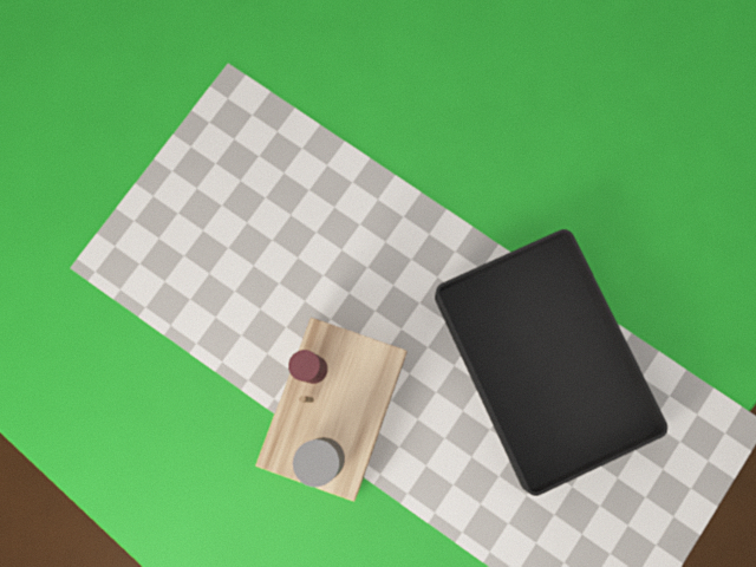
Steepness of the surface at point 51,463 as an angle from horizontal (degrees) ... 0
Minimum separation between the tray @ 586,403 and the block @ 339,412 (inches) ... 1.5
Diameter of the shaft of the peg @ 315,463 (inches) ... 1.2
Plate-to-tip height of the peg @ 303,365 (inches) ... 2.1
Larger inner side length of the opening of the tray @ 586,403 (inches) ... 6.6
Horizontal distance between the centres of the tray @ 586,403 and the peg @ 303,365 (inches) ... 7.0
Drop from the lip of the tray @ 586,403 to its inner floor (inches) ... 1.0
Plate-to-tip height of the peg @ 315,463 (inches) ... 1.8
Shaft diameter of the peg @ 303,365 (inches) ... 0.8
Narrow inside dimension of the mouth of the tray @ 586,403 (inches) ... 4.4
